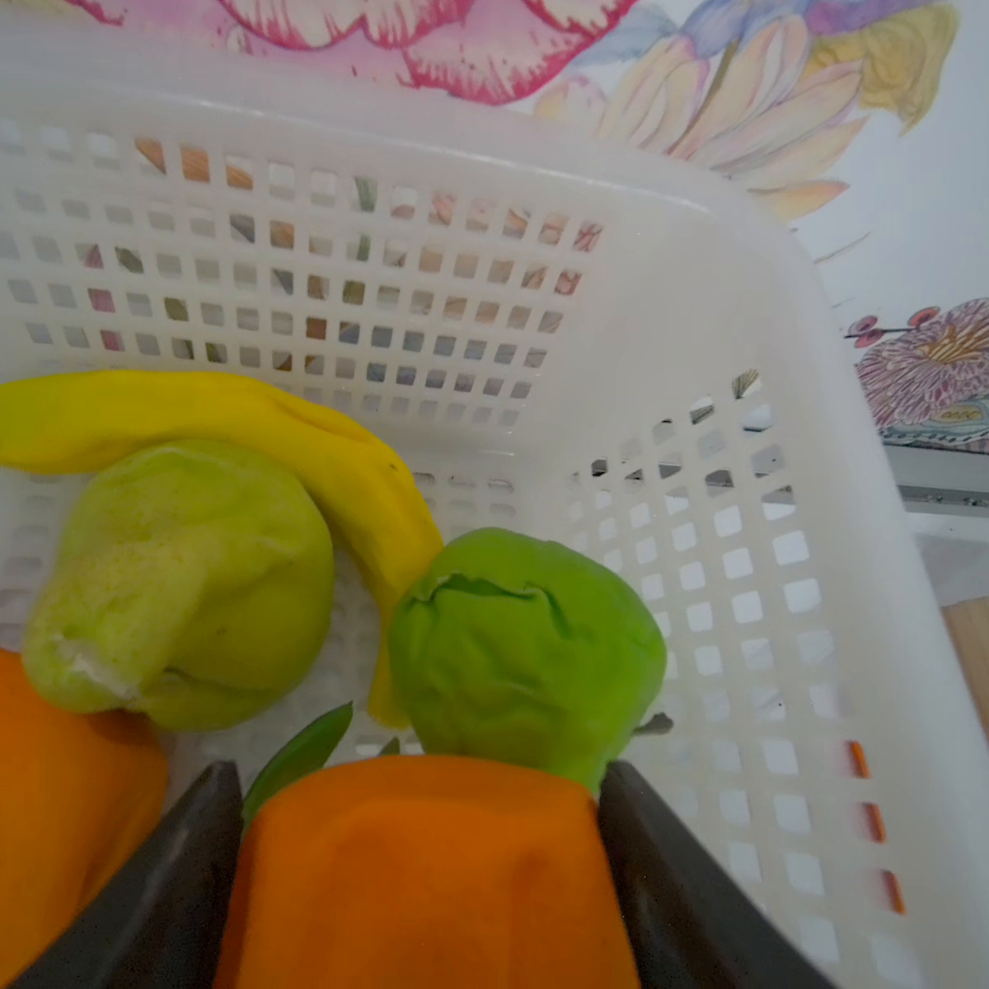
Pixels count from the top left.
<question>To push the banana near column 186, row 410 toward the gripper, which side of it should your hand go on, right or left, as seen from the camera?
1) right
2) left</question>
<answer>2</answer>
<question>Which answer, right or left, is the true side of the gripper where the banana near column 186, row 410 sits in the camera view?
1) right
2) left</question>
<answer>2</answer>
